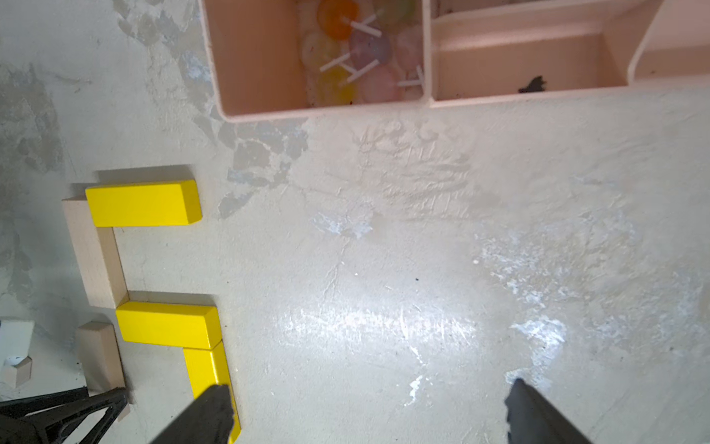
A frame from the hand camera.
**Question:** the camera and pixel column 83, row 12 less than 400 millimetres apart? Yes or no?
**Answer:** yes

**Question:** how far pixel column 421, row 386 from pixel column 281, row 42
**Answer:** As the crow flies, pixel column 421, row 386 to pixel column 281, row 42 is 237 millimetres.

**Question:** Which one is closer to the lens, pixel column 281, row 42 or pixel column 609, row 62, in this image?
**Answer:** Of pixel column 281, row 42 and pixel column 609, row 62, the lower depth value goes to pixel column 609, row 62.

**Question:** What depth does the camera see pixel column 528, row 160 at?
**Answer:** Along the camera's viewing axis, pixel column 528, row 160 is 196 millimetres out.

